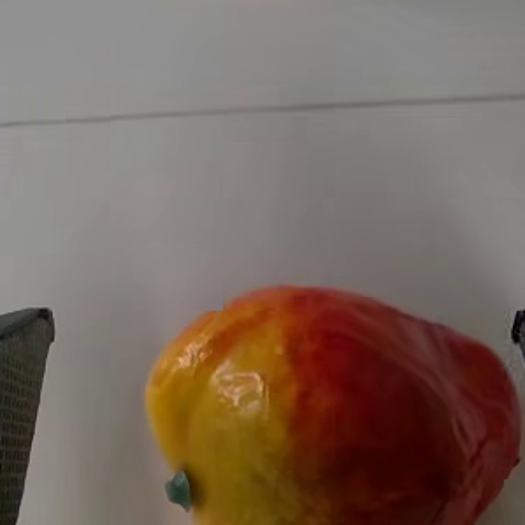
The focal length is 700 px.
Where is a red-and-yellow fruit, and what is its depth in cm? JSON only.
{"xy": [338, 432], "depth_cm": 9.9}
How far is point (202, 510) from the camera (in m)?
0.113
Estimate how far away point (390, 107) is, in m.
0.201
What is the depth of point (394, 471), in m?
0.099
